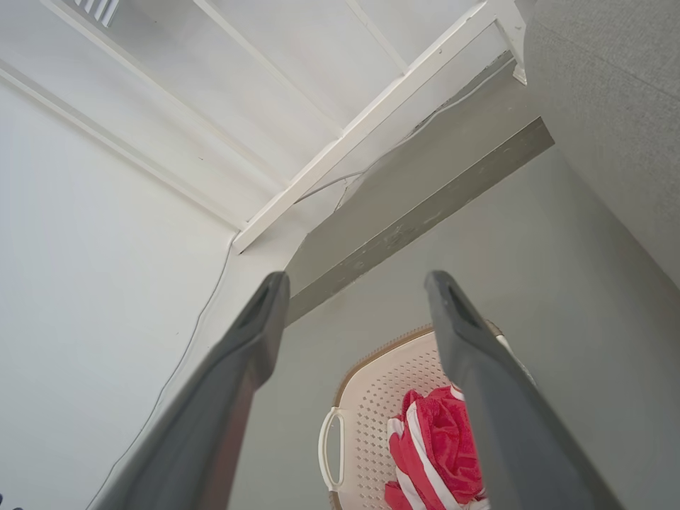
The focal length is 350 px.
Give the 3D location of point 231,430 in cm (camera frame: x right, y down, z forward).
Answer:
(-2.1, 3.4, 6.7)

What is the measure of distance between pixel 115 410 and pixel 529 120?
1174mm

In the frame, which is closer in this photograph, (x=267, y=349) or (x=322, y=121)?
(x=267, y=349)

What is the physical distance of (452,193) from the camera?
71.8cm

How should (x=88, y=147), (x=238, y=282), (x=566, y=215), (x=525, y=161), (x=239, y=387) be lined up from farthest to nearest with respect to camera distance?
(x=238, y=282) > (x=88, y=147) > (x=525, y=161) > (x=566, y=215) > (x=239, y=387)

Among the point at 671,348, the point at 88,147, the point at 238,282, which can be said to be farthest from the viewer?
the point at 238,282

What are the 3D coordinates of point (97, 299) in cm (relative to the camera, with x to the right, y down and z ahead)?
(-59.2, 11.0, 85.2)

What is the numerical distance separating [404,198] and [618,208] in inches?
19.19

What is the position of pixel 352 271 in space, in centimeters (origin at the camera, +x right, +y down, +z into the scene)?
(3.5, 4.1, 87.4)

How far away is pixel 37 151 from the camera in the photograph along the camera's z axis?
2.448ft

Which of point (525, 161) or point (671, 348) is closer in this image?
point (671, 348)

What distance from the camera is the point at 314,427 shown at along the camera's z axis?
0.721m

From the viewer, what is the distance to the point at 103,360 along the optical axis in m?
0.876

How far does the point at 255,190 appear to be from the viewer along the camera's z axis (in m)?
1.006

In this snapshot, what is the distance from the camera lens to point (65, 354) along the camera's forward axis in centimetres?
83.2

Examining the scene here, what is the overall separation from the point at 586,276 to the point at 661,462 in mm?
233

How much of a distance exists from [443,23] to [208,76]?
1.864ft

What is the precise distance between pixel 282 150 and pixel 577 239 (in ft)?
2.445

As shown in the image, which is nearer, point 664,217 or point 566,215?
point 664,217

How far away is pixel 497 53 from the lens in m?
0.815

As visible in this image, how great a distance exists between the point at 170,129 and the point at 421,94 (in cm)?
64.6

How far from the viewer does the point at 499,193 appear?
67.8cm

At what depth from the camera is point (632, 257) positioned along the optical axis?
44.0cm
